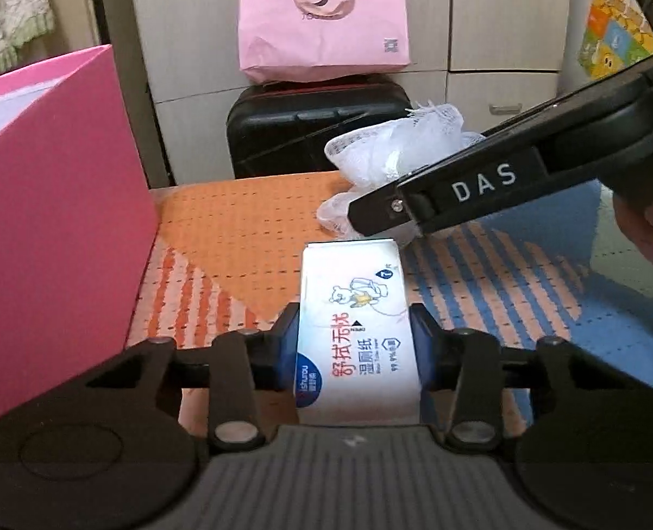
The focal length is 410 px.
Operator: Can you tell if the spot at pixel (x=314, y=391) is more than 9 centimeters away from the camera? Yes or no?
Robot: Yes
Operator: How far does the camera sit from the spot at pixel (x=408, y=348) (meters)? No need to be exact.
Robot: 0.14 meters
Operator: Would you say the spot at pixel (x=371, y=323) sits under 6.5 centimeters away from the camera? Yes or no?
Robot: No
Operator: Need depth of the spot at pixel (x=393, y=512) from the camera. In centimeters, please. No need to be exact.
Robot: 4 centimeters
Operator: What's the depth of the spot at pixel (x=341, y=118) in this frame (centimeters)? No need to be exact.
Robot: 69 centimeters
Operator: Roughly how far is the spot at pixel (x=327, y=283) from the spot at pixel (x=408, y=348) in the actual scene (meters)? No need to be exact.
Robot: 0.04 meters
